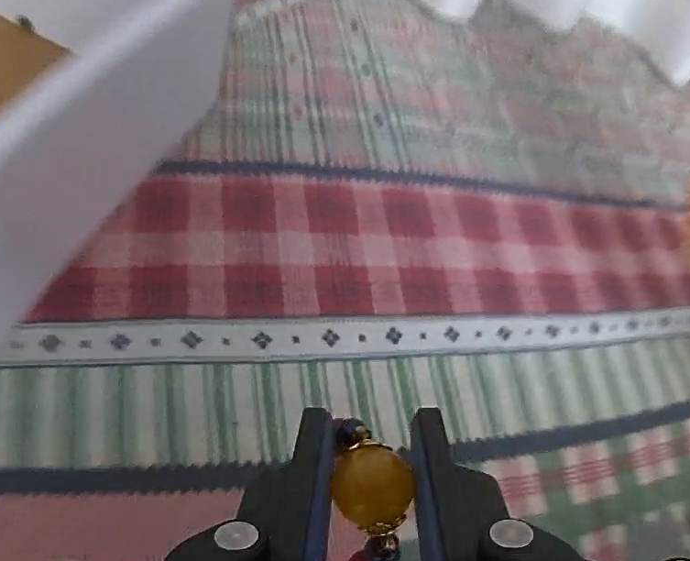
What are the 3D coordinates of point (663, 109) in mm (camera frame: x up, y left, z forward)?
(173, -320, 483)

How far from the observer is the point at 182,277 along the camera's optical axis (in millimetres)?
261

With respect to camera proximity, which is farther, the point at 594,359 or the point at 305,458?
the point at 594,359

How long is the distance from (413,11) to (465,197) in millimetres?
199

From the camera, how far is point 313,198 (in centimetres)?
30.5

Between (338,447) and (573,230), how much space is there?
0.290 meters

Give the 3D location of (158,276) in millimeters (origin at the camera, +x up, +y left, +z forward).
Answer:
(2, 89, 258)

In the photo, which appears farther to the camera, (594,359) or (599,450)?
(594,359)

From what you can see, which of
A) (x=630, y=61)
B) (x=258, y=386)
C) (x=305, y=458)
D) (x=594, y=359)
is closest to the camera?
(x=305, y=458)

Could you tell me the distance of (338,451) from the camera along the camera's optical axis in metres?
0.115

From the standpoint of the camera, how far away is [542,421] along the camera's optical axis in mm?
275

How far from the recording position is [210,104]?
30.6 cm

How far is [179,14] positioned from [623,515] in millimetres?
330

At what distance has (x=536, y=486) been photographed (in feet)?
0.837

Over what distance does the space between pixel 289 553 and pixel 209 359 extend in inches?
6.92

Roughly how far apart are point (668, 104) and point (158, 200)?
1.645ft

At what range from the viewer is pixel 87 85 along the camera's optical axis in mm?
184

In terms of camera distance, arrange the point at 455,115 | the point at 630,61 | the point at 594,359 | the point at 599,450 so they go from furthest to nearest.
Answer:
the point at 630,61 → the point at 455,115 → the point at 594,359 → the point at 599,450

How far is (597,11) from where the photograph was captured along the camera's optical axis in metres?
0.518

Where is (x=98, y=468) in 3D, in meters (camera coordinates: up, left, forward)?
(-0.077, 0.102, 0.208)

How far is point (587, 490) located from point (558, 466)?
2.3cm

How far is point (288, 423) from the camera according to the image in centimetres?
24.1

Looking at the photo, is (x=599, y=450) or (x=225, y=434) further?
(x=599, y=450)
